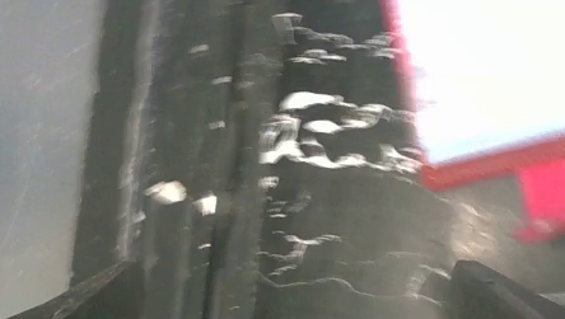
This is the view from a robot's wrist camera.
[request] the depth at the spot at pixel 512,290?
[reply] Roughly 11.2cm.
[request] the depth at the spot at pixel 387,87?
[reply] Roughly 27.2cm.
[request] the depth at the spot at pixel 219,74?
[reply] Roughly 34.1cm.
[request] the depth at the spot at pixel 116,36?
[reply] Roughly 39.4cm.
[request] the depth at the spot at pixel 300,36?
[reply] Roughly 30.8cm.
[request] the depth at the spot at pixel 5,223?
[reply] Roughly 43.4cm.
